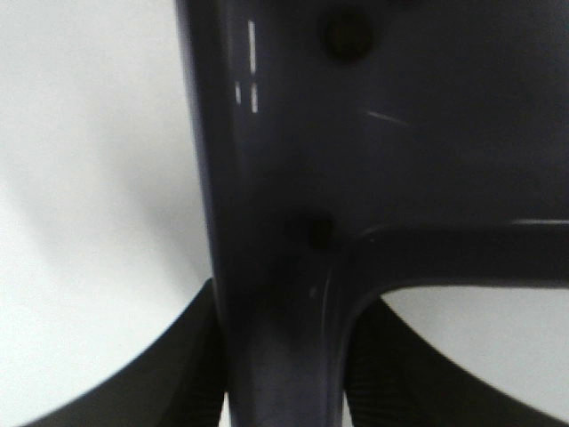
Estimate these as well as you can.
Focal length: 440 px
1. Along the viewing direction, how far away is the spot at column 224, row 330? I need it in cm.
About 10.8 cm
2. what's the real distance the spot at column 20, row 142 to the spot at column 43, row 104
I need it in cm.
About 1.3 cm
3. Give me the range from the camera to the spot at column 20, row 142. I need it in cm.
About 11.1 cm
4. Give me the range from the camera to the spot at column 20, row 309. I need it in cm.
About 13.3 cm
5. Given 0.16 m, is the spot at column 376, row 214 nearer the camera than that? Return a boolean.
True
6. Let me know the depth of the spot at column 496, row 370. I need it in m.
About 0.127 m
